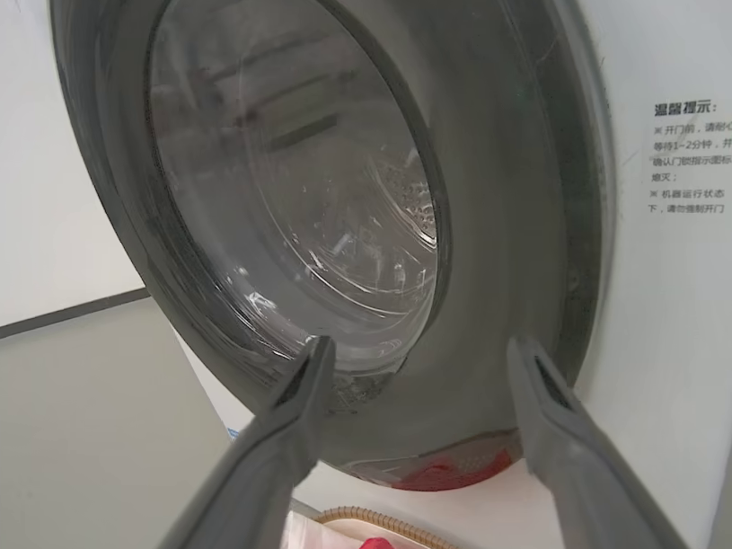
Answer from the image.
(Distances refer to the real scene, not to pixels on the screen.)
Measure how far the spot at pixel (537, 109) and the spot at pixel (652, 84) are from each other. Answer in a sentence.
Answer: I'd say 5.3 cm.
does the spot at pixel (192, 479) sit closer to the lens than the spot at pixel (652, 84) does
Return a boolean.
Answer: false
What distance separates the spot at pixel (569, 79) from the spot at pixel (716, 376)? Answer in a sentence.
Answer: I'd say 17.6 cm.
